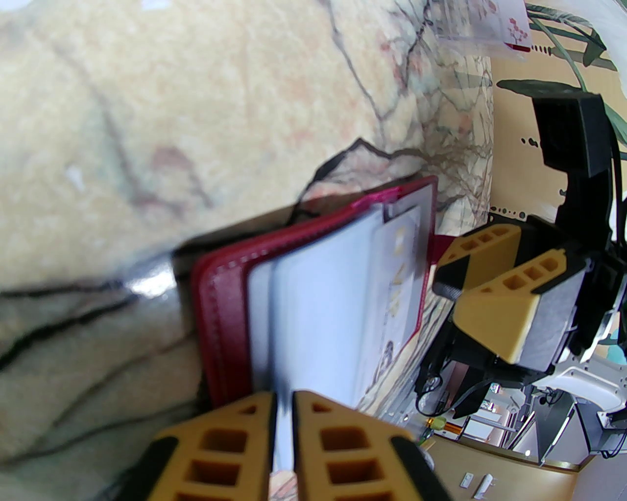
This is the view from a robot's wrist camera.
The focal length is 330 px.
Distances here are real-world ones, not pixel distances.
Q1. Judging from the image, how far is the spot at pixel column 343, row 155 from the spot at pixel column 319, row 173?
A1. 1.4 cm

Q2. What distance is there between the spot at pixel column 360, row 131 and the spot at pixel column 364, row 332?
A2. 7.6 cm

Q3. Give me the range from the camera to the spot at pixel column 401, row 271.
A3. 14.2 cm

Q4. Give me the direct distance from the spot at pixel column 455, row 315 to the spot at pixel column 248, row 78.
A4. 12.9 cm

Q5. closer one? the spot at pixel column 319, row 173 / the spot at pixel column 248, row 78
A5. the spot at pixel column 248, row 78

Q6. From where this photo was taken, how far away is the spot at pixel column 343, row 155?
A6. 10.2 cm

